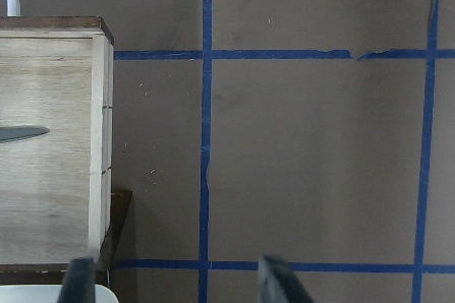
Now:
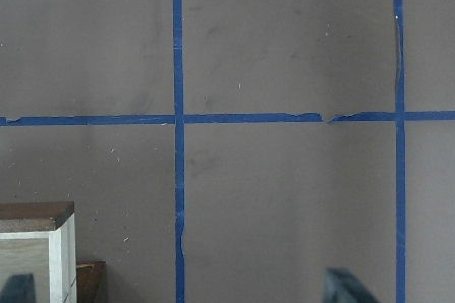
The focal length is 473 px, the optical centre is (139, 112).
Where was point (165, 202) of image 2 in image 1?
[191, 137]
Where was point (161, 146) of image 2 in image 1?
[188, 82]
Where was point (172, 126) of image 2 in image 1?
[200, 62]
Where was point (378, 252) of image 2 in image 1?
[400, 188]
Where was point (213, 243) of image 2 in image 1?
[237, 176]
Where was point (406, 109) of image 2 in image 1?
[438, 46]
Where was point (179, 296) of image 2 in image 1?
[203, 226]
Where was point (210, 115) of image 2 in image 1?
[238, 51]
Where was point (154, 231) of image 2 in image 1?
[180, 164]
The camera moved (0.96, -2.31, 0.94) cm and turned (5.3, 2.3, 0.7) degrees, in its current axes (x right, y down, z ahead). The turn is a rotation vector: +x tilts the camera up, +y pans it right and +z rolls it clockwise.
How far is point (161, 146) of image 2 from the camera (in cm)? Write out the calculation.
Same point in image 1: (188, 82)
Lens distortion: small
Corrected for the turn = (188, 82) rotated by (-5.3, -2.3, -0.7) degrees = (169, 125)
Disparity in y = 125 - 146 = -21 px
Pixels from centre = 125 - 112 = 13 px
Depth = (focal length * move down - pixels from centre * move ahead) / disparity = (473 * (-2.31) - 13 * 0.94) / (-21) = (-1092.63 - 12.22) / (-21) = -1104.85 / (-21) = 52.6 cm
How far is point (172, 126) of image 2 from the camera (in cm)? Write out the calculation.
Same point in image 1: (200, 62)
Lens distortion: small
Corrected for the turn = (200, 62) rotated by (-5.3, -2.3, -0.7) degrees = (180, 105)
Disparity in y = 105 - 126 = -21 px
Pixels from centre = 105 - 112 = -7 px
Depth = (focal length * move down - pixels from centre * move ahead) / disparity = (473 * (-2.31) - (-7) * 0.94) / (-21) = (-1092.63 - (-6.58)) / (-21) = -1086.05 / (-21) = 51.7 cm
